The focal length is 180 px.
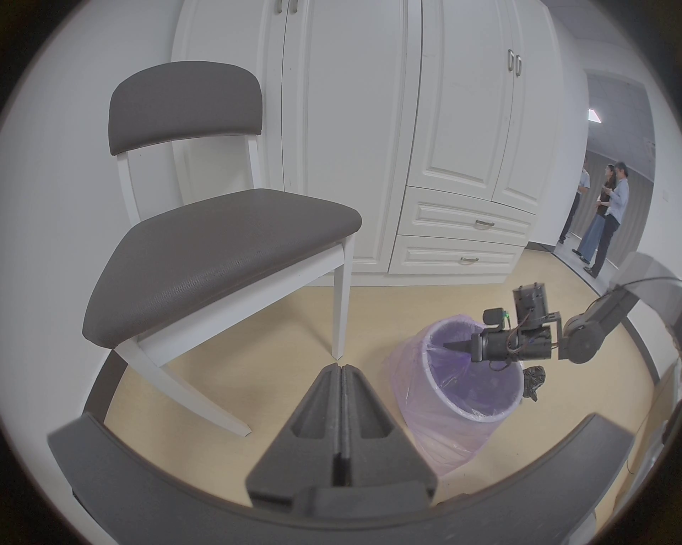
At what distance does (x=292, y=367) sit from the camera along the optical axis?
1.629ft

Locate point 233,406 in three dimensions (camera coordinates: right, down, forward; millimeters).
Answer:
(-282, 355, 380)

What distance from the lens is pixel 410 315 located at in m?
0.689

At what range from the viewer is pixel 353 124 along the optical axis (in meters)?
0.445

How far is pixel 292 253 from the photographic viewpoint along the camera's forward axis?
7.96 inches

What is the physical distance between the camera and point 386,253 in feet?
2.355

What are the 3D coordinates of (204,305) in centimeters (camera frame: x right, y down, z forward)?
(-13.6, 3.3, 15.7)

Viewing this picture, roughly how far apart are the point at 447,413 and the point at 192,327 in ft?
1.214

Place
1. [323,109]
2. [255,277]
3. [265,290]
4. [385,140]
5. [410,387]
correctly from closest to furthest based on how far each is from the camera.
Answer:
[255,277] < [265,290] < [410,387] < [323,109] < [385,140]

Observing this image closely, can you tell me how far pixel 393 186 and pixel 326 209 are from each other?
38.6 cm

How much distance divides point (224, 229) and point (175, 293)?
0.122 m

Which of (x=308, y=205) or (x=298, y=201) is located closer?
(x=308, y=205)

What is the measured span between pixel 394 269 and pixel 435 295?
0.247m

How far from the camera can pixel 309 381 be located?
1.526ft

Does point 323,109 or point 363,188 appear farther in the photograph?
point 363,188

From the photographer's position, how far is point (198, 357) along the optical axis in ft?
1.561

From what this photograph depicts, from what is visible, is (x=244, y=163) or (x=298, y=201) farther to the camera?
(x=244, y=163)

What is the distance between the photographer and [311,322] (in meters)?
0.646

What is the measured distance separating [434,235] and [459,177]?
24.2cm

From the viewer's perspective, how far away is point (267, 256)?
0.181 meters

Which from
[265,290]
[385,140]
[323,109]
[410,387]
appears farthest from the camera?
[385,140]

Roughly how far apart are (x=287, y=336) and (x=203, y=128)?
2.097ft

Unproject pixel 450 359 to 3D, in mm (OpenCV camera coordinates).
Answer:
(241, 187, 341)
